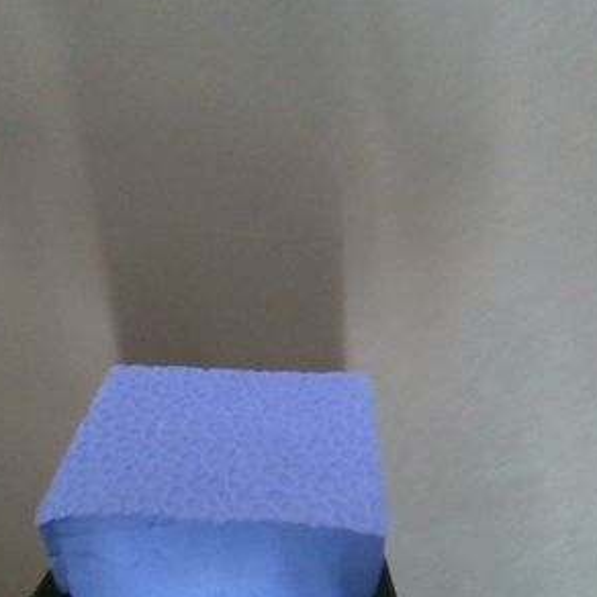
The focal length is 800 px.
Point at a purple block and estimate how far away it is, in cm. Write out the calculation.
Location: (213, 514)
Endpoints: (58, 577), (375, 585)
Span in pixels = sqrt((375 - 58)^2 + (585 - 577)^2) = 317 px
Real span ≈ 5.4 cm
Depth = focal length * real span / span in pixels = 800 * 5.4 / 317 = 13.6 cm
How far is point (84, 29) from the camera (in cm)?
21.6
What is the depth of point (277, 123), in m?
0.21
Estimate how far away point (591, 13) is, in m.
0.19
